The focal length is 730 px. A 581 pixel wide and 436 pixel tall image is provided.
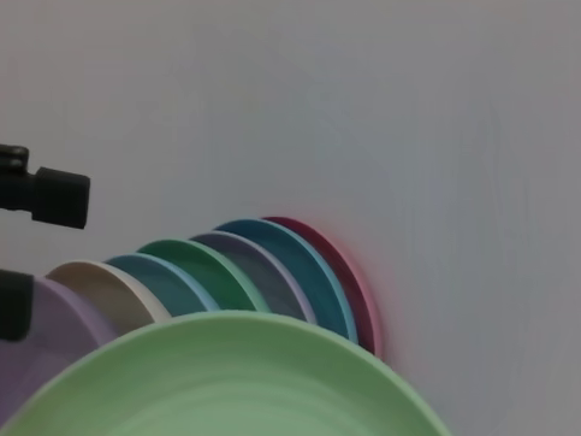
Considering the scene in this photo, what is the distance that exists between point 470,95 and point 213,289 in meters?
0.20

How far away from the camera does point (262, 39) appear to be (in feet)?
1.79

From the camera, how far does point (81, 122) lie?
717mm

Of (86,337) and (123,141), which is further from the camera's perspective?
(123,141)

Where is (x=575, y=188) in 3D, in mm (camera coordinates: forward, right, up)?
(431, 170, 18)

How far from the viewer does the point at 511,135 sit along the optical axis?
446 mm

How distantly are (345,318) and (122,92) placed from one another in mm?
303

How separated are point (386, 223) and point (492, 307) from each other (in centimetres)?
9.5

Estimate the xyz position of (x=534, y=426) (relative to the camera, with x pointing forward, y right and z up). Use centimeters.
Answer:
(49.0, 16.6, -14.2)

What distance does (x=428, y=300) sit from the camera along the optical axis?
0.52 metres

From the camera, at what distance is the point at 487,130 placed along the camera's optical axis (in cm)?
45.5

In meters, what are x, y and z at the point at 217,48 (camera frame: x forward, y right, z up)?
(0.577, -0.057, 0.132)

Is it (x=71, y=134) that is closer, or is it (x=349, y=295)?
(x=349, y=295)

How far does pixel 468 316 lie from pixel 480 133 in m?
0.13

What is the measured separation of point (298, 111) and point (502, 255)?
0.600 feet

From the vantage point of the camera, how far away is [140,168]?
0.68 metres

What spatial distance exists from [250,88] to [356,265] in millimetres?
159

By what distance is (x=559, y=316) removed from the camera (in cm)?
45.8

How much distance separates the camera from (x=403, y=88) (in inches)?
19.07

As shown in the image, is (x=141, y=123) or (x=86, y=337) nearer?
(x=86, y=337)

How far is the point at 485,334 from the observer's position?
49.7 cm
